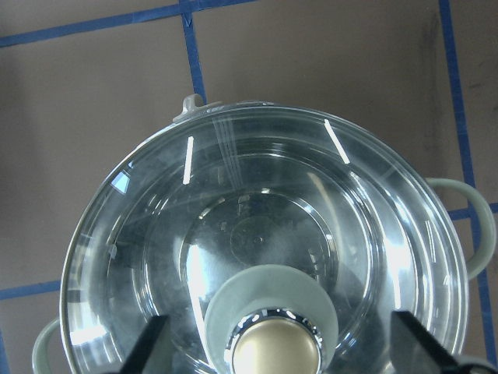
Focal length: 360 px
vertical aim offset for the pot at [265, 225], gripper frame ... up 17 millimeters
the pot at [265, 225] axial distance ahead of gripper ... 123 millimeters
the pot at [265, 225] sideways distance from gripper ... left 1 millimeter
